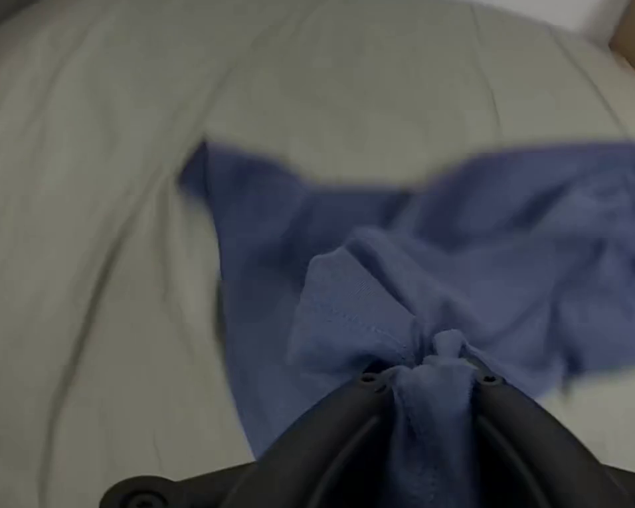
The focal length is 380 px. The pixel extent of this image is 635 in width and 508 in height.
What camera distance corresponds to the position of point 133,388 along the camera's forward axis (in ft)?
0.56

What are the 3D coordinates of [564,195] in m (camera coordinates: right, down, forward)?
(0.189, -0.042, 0.244)

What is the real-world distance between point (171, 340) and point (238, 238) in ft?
0.22

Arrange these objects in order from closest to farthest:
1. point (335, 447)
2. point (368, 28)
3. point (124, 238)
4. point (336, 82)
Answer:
point (335, 447), point (124, 238), point (336, 82), point (368, 28)

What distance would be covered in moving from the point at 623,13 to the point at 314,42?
3.149ft

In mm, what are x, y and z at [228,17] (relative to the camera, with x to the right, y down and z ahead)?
(-143, -314, 452)

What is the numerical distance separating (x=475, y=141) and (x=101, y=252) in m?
0.31

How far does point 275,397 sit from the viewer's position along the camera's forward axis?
0.16m

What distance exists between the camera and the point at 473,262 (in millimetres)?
208

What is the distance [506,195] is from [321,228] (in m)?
0.14

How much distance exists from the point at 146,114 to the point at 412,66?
299 mm

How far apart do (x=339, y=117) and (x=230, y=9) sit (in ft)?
1.05

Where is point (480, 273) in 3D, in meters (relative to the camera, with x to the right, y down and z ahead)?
(0.092, 0.013, 0.203)

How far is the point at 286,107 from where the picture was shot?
0.32 meters

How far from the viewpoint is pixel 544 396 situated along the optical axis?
16.4 centimetres

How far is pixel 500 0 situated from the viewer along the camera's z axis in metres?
0.70

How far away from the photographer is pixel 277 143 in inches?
11.31

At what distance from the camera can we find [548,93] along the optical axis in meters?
0.40

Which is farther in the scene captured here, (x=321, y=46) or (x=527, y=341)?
(x=321, y=46)

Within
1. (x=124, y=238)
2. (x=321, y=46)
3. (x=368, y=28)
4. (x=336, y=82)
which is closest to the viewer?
(x=124, y=238)

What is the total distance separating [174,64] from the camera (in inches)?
14.10

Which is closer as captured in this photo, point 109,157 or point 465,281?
point 465,281

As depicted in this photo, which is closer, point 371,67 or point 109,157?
point 109,157
